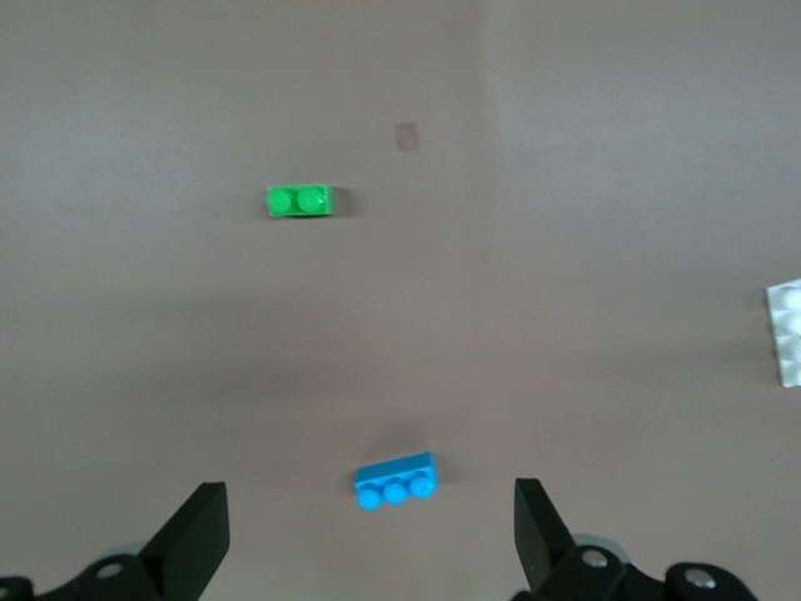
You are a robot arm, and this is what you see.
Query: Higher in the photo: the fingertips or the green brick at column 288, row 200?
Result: the green brick at column 288, row 200
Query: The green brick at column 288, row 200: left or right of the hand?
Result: left
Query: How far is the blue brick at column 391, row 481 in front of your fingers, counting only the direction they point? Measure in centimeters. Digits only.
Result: 39.0
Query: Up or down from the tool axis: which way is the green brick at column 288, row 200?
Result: up
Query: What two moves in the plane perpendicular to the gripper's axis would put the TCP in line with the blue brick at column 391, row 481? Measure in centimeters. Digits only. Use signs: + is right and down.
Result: -0.6, 17.8
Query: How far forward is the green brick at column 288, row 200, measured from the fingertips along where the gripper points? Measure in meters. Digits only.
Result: 0.352
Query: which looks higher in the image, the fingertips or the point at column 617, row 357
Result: the point at column 617, row 357
